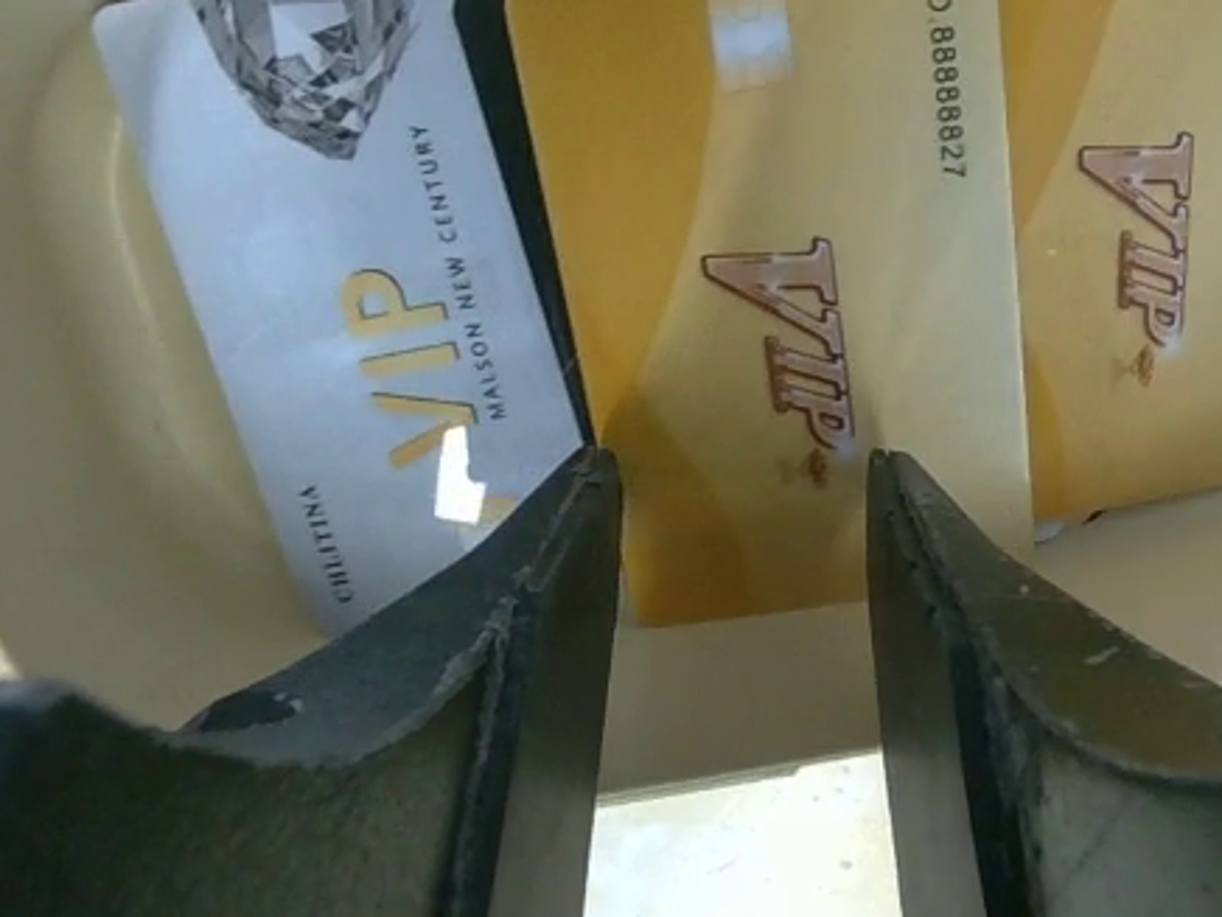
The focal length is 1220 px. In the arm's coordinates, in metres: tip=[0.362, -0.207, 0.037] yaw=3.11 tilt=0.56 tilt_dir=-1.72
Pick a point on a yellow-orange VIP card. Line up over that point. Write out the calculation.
Yellow-orange VIP card: pixel (766, 113)
Going straight down, the gripper lands at: (738, 475)
Error right in the picture ~ 0.003 m
Error up in the picture ~ 0.045 m
Picture right, in the arm's axes = (cos(yaw), sin(yaw)) = (cos(3.11), sin(3.11)) = (-1.000, 0.032)
Picture up, in the arm's axes = (-sin(yaw), cos(yaw)) = (-0.032, -1.000)
Move = error right * picture right + error up * picture up = 0.003 * (-1.000, 0.032) + 0.045 * (-0.032, -1.000) = (-0.004, -0.045) m
New position = tip + move = (0.362, -0.207) + (-0.004, -0.045) = (0.358, -0.252) m
Length of the move = sqrt((-0.004)**2 + (-0.045)**2) = 0.045 m
Lined up before the move (within 0.02 m)? 0.045 >= 0.02, so no
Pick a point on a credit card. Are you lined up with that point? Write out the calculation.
Credit card: pixel (287, 71)
Going straight down, the gripper lands at: (738, 475)
Error right in the picture ~ -0.051 m
Error up in the picture ~ 0.049 m
Picture right, in the arm's axes = (cos(yaw), sin(yaw)) = (cos(3.11), sin(3.11)) = (-1.000, 0.032)
Picture up, in the arm's axes = (-sin(yaw), cos(yaw)) = (-0.032, -1.000)
Move = error right * picture right + error up * picture up = -0.051 * (-1.000, 0.032) + 0.049 * (-0.032, -1.000) = (0.049, -0.051) m
New position = tip + move = (0.362, -0.207) + (0.049, -0.051) = (0.411, -0.258) m
Length of the move = sqrt(0.049**2 + (-0.051)**2) = 0.071 m
Lined up (within 0.02 m)? 0.071 >= 0.02, so no
